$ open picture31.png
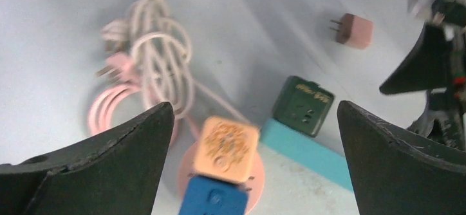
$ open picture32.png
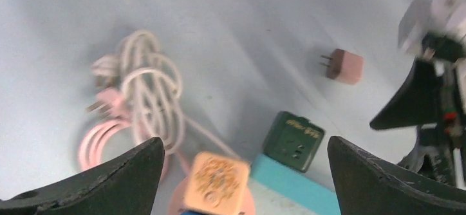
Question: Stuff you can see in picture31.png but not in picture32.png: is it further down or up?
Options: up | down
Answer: down

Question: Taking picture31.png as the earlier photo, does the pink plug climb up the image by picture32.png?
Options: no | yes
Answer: no

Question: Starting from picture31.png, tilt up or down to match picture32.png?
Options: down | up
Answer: up

